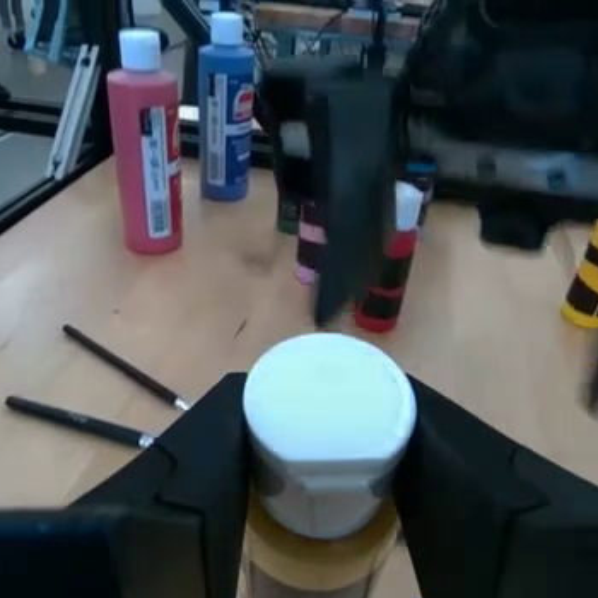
Question: Verify: width of the white cap near <328, 393> > 4.4 centimetres?
Answer: No.

Question: How far away does the pink bottle sit from the point where this was shot?
Answer: Approximately 37.8 centimetres.

